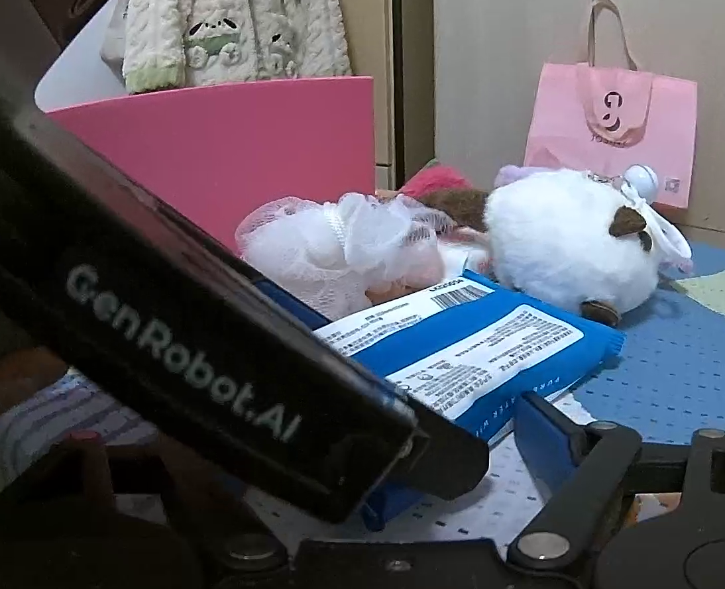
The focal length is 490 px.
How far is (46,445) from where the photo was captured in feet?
0.469

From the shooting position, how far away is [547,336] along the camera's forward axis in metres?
0.171

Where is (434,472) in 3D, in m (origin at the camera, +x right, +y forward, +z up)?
(0.015, 0.102, -0.039)

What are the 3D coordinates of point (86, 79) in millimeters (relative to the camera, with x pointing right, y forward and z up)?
(-863, 1254, 656)

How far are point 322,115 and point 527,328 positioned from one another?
0.658ft

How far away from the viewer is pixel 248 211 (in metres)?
0.281

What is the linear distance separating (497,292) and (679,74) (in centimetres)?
89.2

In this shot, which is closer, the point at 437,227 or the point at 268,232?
the point at 268,232

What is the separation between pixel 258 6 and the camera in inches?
37.76

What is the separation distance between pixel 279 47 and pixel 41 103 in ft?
2.539

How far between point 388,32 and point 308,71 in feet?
0.766

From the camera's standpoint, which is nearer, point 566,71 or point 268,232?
point 268,232

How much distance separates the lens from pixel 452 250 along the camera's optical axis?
24.6cm

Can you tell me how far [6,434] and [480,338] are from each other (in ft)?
0.602

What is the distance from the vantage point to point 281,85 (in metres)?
0.271

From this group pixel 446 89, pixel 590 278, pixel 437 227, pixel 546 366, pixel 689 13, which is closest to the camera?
pixel 546 366

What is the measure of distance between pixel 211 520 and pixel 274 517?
0.062 metres

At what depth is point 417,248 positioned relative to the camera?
20.7 centimetres

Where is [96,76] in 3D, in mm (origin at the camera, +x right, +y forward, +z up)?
(-841, 1278, 674)

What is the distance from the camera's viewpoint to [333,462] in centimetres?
7.3

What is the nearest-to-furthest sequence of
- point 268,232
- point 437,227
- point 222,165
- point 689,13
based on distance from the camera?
point 268,232 → point 437,227 → point 222,165 → point 689,13

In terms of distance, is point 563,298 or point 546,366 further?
point 563,298

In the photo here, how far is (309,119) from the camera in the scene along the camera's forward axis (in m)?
0.297
